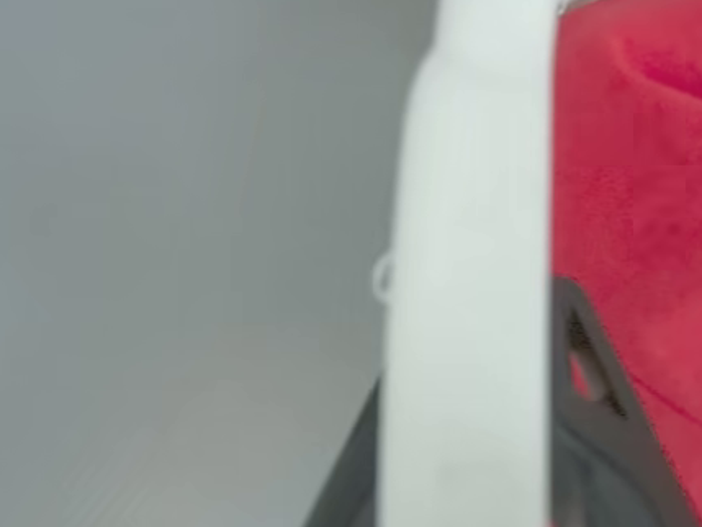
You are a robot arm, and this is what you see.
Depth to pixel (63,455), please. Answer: 21.8 cm.
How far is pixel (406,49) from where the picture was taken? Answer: 20.2 cm.
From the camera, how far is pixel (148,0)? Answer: 20.1 cm.
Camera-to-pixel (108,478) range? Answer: 21.9 cm.
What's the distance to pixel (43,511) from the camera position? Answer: 22.0 cm.
